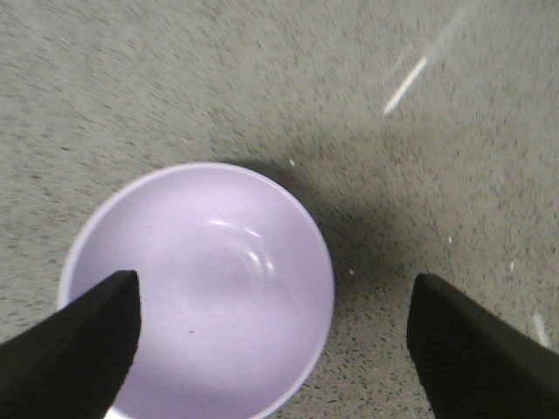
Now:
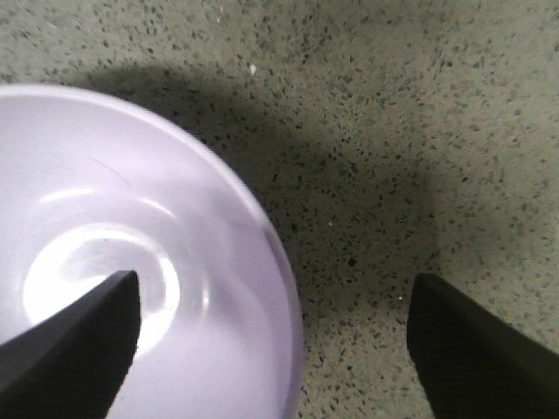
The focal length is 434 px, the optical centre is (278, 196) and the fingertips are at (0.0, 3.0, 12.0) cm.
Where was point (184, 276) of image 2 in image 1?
[264, 273]
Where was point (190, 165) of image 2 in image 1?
[271, 200]
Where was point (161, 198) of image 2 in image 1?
[251, 226]
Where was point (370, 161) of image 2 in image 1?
[359, 212]
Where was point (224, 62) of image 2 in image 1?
[276, 159]
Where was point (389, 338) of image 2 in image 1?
[377, 319]
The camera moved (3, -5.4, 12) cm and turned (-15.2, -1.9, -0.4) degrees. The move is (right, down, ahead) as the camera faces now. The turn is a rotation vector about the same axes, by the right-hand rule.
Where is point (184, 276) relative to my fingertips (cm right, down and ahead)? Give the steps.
In image 1: (264, 273)
Lens distortion: small
Corrected for the turn = (264, 273) rotated by (15.2, 1.9, 0.4) degrees = (278, 157)
Disparity in y = 157 − 276 = -119 px
Pixels from centre = 157 − 196 = -39 px
Depth = (focal length × move down − pixels from centre × move ahead) / disparity = (434 × (-5.4) − (-39) × 12) / (-119) = (-2343.6 − (-468)) / (-119) = -1875.6 / (-119) = 15.8 cm
Right of the camera = (x − centre x) × depth / focal length = (184 − 278) × 15.8 / 434 = -3.4 cm
Down from the camera = (y − centre y) × depth / focal length = (276 − 196) × 15.8 / 434 = 2.9 cm
From the fingertips = (right, down, depth) − fingertips = (-3.4, 2.9, 15.8) − (0.0, 3.0, 12.0) = (-3.4, -0.1, 3.8) cm
Would the fingertips close on that exact spot? no
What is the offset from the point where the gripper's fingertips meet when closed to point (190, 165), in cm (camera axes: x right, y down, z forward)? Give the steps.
In image 1: (271, 200)
Lens distortion: small
Corrected for the turn = (271, 200) rotated by (15.2, 1.9, 0.4) degrees = (286, 82)
Disparity in x = 286 − 190 = 96 px
Pixels from centre = 286 − 278 = 8 px
Depth = (focal length × move right − pixels from centre × move ahead) / disparity = (434 × 3 − 8 × 12) / 96 = (1302 − 96) / 96 = 1206 / 96 = 12.6 cm
Right of the camera = (x − centre x) × depth / focal length = (190 − 278) × 12.6 / 434 = -2.6 cm
Down from the camera = (y − centre y) × depth / focal length = (165 − 196) × 12.6 / 434 = -0.9 cm
From the fingertips = (right, down, depth) − fingertips = (-2.6, -0.9, 12.6) − (0.0, 3.0, 12.0) = (-2.6, -3.9, 0.6) cm
Would the fingertips close on that exact spot? no
